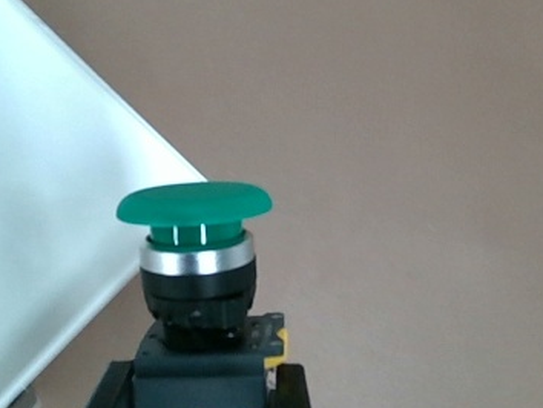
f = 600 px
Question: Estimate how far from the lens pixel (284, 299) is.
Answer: Estimated at 46.2 centimeters.

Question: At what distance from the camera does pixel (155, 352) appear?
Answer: Depth: 14.3 centimeters.

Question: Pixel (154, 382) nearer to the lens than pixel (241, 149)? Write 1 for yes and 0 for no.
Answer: 1

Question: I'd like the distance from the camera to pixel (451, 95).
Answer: Close to 48.4 centimeters.

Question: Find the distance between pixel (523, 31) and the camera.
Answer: The depth is 49.4 centimeters.

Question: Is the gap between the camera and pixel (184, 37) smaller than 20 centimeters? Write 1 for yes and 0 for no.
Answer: 0

